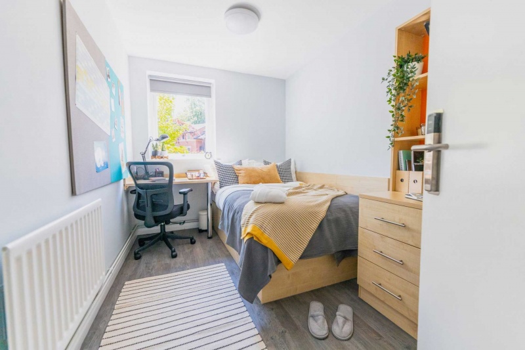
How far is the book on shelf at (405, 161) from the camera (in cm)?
151.4
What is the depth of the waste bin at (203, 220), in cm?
287.5
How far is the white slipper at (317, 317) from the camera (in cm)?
124.4
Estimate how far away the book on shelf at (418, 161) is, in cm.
145.5
